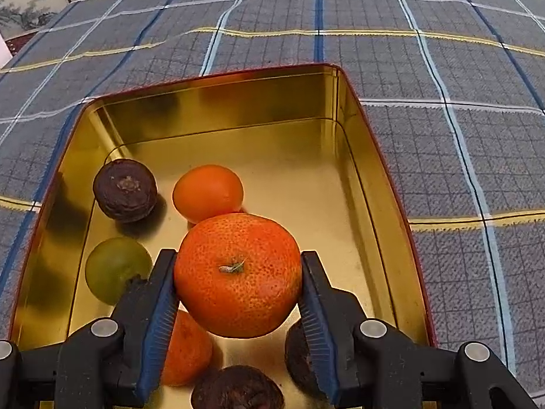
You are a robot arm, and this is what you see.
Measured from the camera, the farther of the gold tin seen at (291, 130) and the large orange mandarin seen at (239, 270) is the gold tin.
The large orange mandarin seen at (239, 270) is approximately 3.6 cm in width.
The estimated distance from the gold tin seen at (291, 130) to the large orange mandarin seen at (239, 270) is 16.5 cm.
